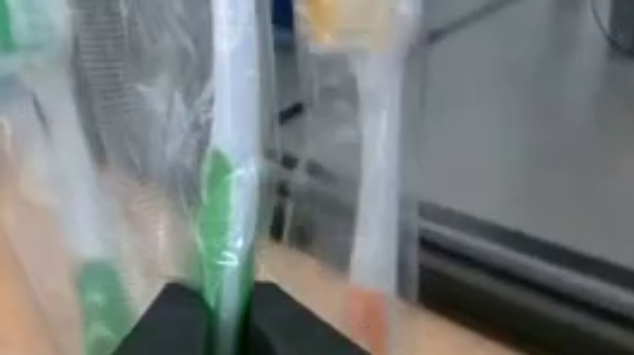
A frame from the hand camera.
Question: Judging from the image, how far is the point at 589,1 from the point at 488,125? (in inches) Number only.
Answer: 41.3

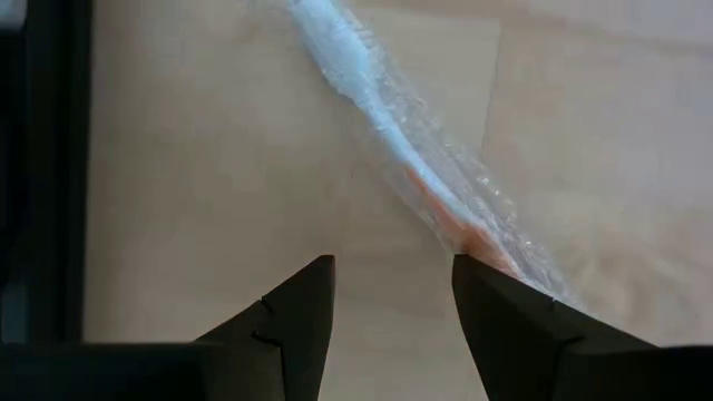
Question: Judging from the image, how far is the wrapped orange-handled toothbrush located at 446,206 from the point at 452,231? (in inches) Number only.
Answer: 0.3

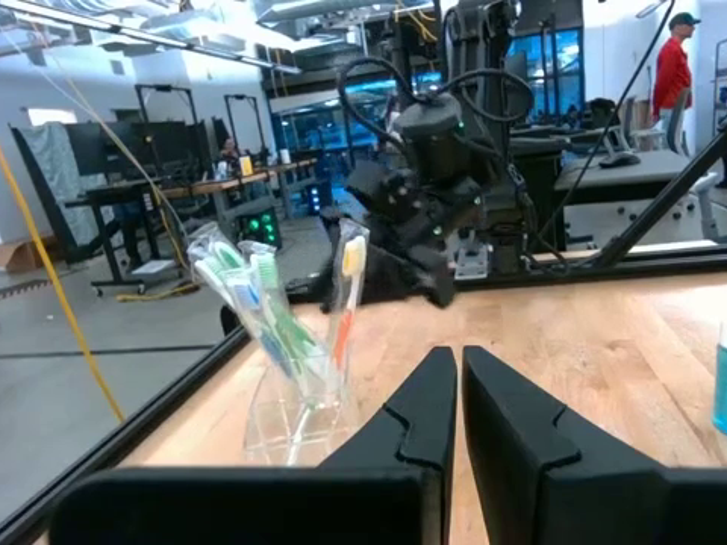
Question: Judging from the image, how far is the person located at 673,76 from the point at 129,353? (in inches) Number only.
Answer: 167.3

